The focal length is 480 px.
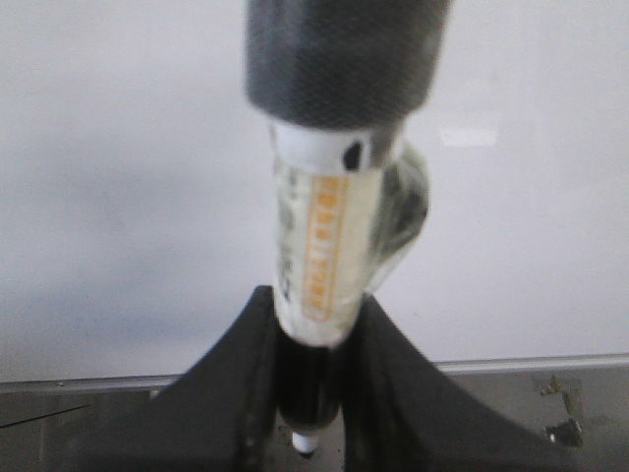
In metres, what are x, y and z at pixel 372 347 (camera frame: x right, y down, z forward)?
(0.011, 0.025, 0.090)

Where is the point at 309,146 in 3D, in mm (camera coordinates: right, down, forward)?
(-1, -9, 66)

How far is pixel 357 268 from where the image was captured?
0.284 ft

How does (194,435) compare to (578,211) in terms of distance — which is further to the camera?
(578,211)

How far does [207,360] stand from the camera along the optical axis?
8.4 centimetres

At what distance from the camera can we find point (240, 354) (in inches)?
3.36

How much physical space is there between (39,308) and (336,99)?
10.86 inches

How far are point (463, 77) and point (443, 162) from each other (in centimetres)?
4.2

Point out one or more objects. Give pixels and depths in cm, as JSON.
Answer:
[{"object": "marker", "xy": [320, 257], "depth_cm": 8.0}]

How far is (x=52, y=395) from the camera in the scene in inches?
13.83

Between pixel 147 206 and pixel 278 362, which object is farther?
pixel 147 206

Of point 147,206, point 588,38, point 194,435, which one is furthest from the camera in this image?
point 147,206

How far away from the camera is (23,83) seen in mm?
179

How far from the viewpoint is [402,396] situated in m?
0.07

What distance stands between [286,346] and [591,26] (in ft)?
0.54

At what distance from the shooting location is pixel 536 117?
0.20m

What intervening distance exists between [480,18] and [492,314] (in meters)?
0.20

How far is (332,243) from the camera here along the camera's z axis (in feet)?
0.26
